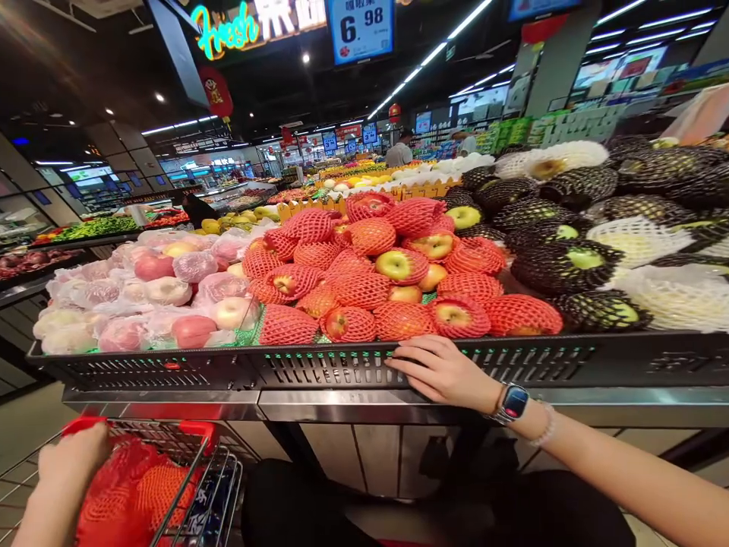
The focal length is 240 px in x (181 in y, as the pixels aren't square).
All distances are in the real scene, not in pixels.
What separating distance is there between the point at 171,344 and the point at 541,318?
21.33 inches

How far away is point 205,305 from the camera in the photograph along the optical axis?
405 mm

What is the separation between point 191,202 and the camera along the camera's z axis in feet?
8.047

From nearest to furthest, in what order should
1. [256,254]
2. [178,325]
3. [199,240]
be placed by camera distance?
[178,325] → [256,254] → [199,240]

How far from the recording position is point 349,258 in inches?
16.32

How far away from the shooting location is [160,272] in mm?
400

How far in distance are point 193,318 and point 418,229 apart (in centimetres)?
42.2

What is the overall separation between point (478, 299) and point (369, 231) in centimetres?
20.4

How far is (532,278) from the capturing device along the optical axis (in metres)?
0.396

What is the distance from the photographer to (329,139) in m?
2.705

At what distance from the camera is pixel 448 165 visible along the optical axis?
9.836 feet

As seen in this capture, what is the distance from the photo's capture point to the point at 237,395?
0.388m

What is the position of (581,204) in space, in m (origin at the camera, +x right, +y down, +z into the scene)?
(0.357, -0.156, 0.523)

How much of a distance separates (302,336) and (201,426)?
1.223 feet

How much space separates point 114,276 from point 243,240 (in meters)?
0.323

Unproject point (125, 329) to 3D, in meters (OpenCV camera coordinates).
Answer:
(-0.414, 0.130, 0.326)

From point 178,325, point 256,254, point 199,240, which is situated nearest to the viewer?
point 178,325

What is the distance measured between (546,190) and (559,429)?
0.484 metres

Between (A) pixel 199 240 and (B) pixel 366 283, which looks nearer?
(B) pixel 366 283

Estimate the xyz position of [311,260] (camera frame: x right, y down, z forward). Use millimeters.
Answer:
(-95, -31, 414)

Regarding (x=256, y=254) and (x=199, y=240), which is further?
(x=199, y=240)

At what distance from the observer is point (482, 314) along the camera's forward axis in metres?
0.342
